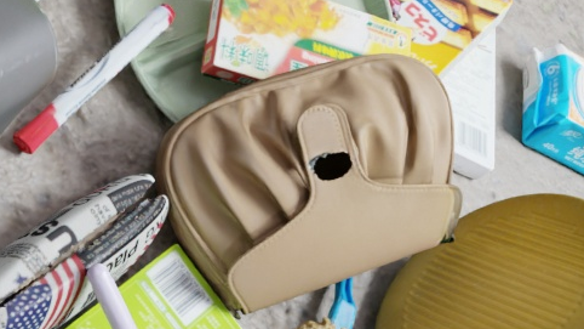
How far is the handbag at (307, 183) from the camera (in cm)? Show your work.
Opposite edges: (170, 223), (453, 123)
Actual size: about 20.1 cm
Size in pixels = sqrt((453 - 170)^2 + (223 - 123)^2) = 300 px
Focal length: about 1110 px
Distance from the camera = focal length * actual size / size in pixels = 1110 * 20.1 / 300 = 74.4 cm
